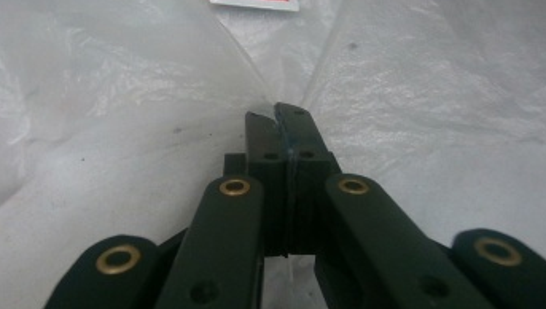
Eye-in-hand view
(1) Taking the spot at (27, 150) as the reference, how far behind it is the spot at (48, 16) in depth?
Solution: ~21mm
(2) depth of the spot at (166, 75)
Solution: ~121mm
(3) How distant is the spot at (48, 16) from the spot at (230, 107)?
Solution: ~79mm
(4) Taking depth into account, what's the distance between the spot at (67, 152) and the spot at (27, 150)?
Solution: ~13mm
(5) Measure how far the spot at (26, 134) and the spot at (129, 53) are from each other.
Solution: ~44mm
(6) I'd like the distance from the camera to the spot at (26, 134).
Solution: ~107mm
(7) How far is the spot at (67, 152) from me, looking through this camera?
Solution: ~106mm
